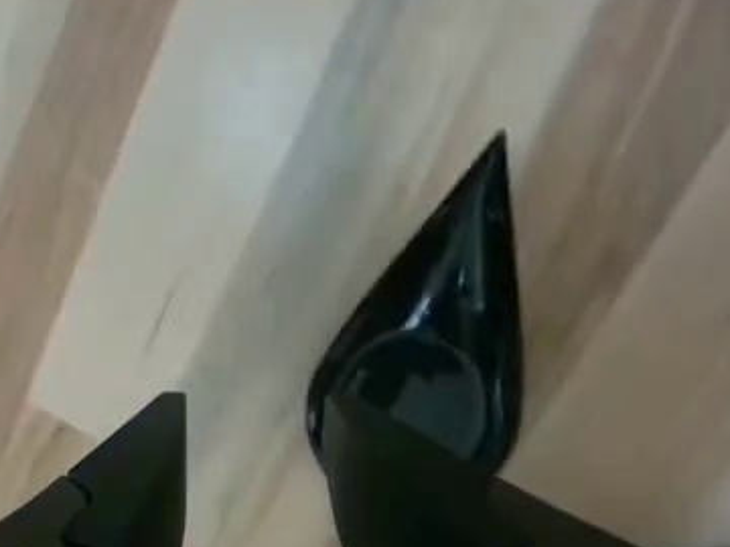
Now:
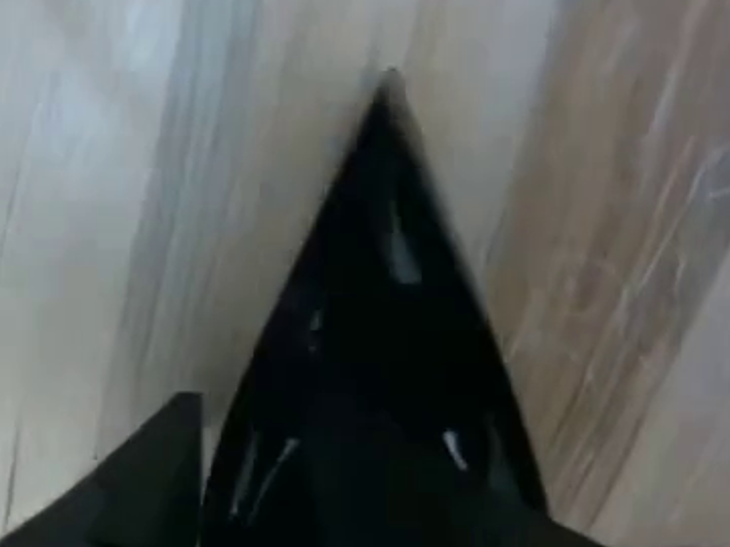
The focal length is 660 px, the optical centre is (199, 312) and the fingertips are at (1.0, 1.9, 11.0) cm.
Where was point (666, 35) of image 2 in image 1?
[632, 93]
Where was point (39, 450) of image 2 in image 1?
[175, 319]
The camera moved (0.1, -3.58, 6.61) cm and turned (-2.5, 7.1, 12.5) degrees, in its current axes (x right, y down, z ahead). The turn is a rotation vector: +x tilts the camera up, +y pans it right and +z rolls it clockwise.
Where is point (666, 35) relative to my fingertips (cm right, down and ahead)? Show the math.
Match in image 1: (632, 93)
Lens distortion: small
With the camera's turn undone = (632, 93) rotated by (2.5, -7.1, -12.5) degrees = (474, 0)
Parallax in x = 474 - 666 = -192 px
Pixels from centre = 474 - 199 = 275 px
Depth = (focal length · move right - pixels from centre · move ahead) / parallax = (660 · 0.1 - 275 · 6.61) / (-192) = (66 - 1817.75) / (-192) = -1751.75 / (-192) = 9.1 cm
Right of the camera ≈ 6.6 cm
Down from the camera ≈ -3.9 cm
From the fingertips = (right, down, depth) - fingertips = (6.6, -3.9, 9.1) - (1.0, 1.9, 11.0) = (5.6, -5.8, -1.9) cm
Between the fingers? no
